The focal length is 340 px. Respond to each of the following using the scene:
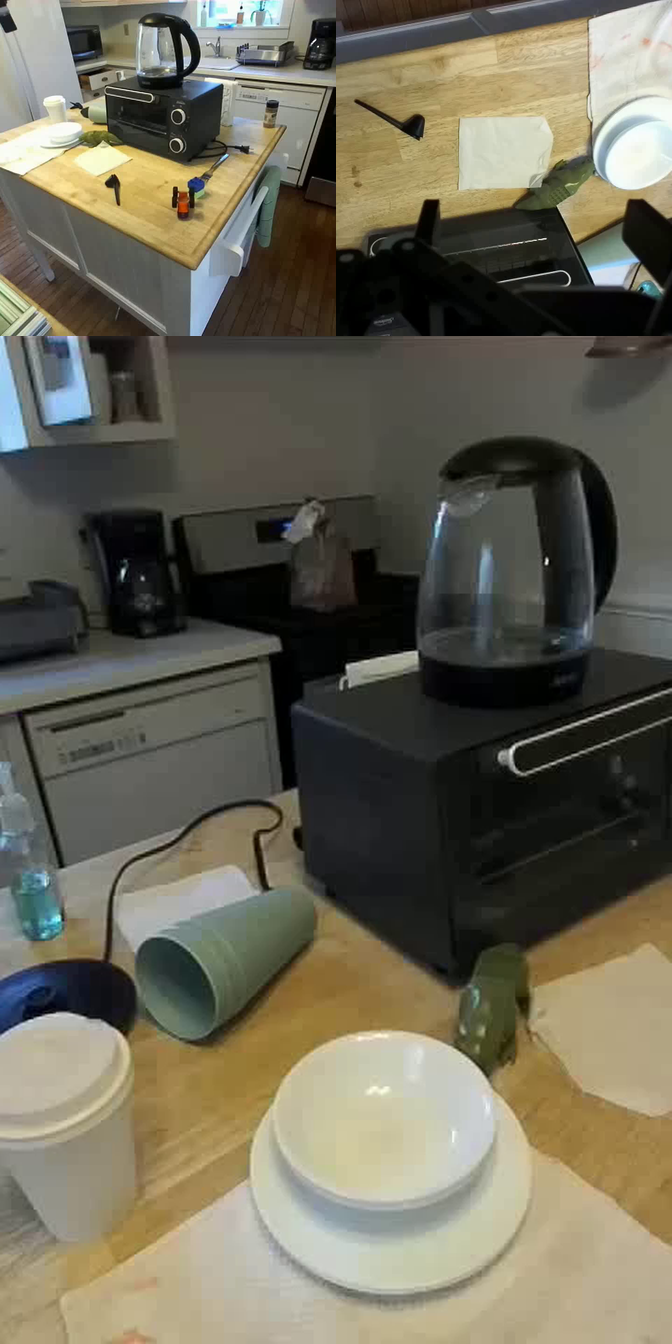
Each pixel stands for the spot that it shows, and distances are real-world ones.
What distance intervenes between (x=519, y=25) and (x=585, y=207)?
0.372 meters

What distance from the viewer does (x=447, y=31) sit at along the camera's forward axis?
667mm

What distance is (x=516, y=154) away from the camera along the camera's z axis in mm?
611

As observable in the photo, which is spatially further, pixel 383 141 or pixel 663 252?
pixel 383 141

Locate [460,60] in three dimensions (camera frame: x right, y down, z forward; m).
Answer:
(-0.065, -0.160, 0.505)

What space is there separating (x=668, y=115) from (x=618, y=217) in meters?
0.240

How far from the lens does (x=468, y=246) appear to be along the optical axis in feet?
1.961

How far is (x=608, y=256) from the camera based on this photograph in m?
0.724

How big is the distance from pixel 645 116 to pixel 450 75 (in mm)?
332

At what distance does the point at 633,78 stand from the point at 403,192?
17.10 inches

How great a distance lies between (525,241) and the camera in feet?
1.956

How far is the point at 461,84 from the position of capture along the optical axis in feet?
1.718

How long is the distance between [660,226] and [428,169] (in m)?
0.491

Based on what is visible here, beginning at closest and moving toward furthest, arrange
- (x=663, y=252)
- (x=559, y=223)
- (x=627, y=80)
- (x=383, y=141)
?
(x=663, y=252)
(x=383, y=141)
(x=627, y=80)
(x=559, y=223)

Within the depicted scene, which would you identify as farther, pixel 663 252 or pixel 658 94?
pixel 658 94

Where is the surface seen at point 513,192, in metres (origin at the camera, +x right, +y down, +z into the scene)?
(0.016, 0.047, 0.657)

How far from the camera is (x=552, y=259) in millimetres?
564

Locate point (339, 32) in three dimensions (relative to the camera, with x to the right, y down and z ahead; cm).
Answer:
(-54.4, -44.9, 108.4)

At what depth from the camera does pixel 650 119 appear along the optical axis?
0.588 metres

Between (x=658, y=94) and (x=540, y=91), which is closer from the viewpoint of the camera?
(x=540, y=91)

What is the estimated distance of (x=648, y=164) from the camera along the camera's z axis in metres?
0.635

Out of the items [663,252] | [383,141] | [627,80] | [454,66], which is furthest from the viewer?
[627,80]

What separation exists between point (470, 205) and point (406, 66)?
28.3cm
